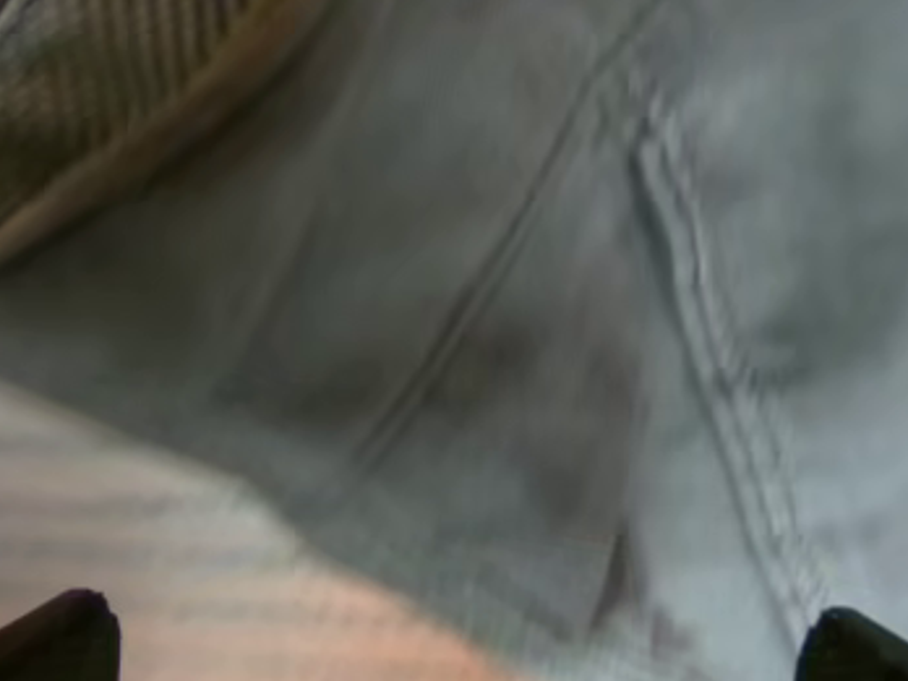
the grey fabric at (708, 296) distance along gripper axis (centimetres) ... 3.3
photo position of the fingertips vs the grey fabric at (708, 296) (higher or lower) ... lower
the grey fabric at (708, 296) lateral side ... right
